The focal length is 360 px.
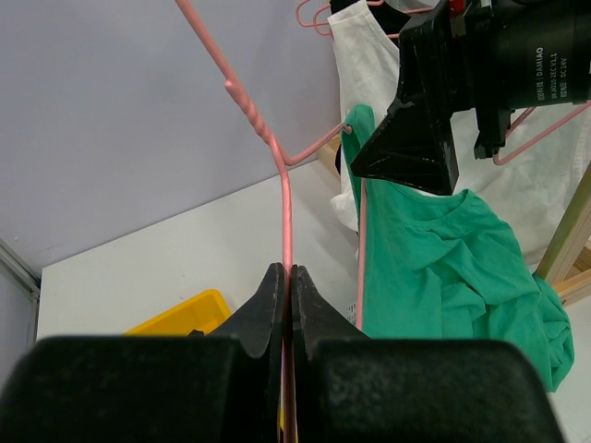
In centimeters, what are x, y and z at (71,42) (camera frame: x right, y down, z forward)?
(-34.4, -27.8, 54.3)

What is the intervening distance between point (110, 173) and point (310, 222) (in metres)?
0.402

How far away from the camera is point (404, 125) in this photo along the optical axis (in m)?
0.219

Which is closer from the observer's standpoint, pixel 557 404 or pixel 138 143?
pixel 557 404

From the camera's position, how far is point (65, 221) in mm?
706

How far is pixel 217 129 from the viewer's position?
0.733m

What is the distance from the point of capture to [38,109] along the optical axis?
0.574 m

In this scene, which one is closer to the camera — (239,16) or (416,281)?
(416,281)

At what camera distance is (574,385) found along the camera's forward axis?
1.483 feet

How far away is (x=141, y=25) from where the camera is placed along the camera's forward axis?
57.0 cm

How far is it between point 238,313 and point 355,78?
0.467 m

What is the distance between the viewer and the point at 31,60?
21.06 inches

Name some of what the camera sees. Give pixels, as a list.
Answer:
- pink hanger [286, 208]

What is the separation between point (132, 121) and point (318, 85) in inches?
15.14

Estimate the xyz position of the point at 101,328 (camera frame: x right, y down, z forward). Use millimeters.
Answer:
(-338, 178, 615)

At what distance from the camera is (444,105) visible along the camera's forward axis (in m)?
0.189

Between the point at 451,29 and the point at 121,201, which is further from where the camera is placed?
the point at 121,201

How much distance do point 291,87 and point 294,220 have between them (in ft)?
0.914
